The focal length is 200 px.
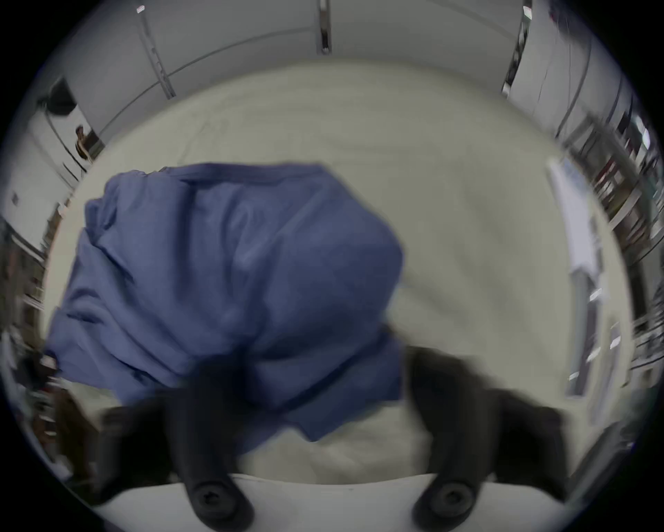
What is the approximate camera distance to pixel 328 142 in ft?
0.525

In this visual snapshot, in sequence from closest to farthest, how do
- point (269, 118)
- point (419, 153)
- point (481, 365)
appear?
1. point (481, 365)
2. point (419, 153)
3. point (269, 118)

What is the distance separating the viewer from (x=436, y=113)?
0.186 metres

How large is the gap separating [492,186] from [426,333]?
0.528ft

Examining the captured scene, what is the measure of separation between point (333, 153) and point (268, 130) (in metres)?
0.087

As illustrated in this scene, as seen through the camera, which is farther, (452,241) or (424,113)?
(424,113)

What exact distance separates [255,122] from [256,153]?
7.2 centimetres

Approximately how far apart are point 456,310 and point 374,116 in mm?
209

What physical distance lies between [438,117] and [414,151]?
0.345ft

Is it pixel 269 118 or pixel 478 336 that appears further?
pixel 269 118

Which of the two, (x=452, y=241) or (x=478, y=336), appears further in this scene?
(x=452, y=241)

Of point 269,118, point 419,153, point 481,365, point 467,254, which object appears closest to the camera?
point 481,365

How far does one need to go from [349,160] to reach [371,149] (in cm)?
2.8

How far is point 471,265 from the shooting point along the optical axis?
0.115 metres

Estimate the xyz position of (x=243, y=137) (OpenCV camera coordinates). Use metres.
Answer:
(-0.097, -0.141, 0.171)

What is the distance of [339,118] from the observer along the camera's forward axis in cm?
17.6

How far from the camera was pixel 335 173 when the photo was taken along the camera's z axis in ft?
0.475

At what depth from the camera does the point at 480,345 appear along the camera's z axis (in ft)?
0.315

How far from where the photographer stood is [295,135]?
0.166 metres

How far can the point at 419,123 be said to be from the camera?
0.173 meters

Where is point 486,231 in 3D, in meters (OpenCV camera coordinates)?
(0.122, -0.028, 0.123)

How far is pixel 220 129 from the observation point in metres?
0.184

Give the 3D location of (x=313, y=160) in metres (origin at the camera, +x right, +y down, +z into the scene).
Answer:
(-0.016, -0.090, 0.151)
